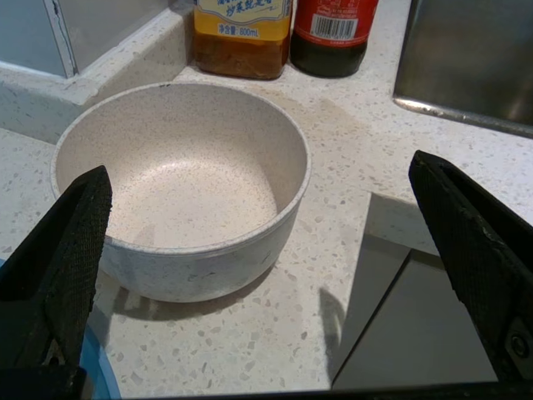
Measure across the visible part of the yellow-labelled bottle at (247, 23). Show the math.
True size ≈ 7.6 cm
Endpoints: (192, 23), (289, 24)
Size in pixels = √((289 - 192)² + (24 - 23)²) = 97 px
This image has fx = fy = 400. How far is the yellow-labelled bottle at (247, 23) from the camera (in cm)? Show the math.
Depth = focal length · true size / size in pixels = 400 · 7.6 / 97 = 31.3 cm
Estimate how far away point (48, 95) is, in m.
0.250
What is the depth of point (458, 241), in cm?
10.5
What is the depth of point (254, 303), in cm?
19.8
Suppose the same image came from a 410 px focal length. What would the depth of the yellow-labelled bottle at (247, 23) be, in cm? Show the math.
Depth = focal length · true size / size in pixels = 410 · 7.6 / 97 = 32.1 cm
